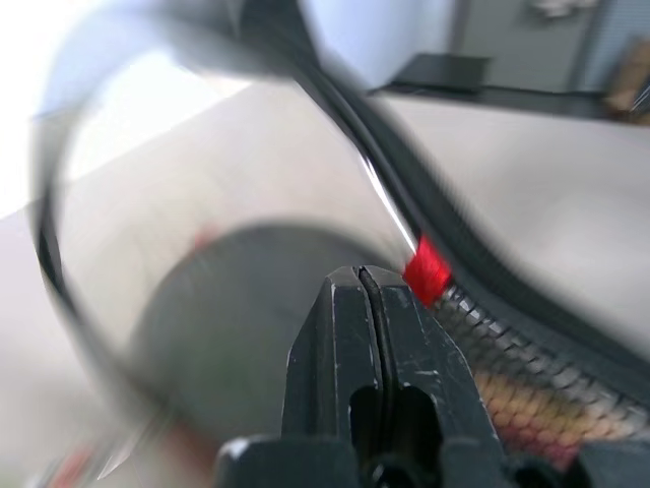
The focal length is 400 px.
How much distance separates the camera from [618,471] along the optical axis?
0.051 m

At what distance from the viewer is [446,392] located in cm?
6.1

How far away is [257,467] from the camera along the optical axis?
0.051 metres

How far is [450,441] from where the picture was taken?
56 millimetres

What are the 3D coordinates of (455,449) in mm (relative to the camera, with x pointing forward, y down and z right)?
(55, 29, 18)

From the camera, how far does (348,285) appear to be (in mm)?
78

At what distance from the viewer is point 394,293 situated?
0.077 meters

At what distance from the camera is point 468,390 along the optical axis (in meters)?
0.062

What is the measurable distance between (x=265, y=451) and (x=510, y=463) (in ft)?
0.113

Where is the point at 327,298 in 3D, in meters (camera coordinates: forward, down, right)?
(0.076, 0.010, 0.001)

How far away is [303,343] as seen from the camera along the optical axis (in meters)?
0.073

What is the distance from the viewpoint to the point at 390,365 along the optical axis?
64 mm

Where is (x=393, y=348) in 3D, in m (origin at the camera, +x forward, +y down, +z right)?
(0.066, 0.017, 0.011)
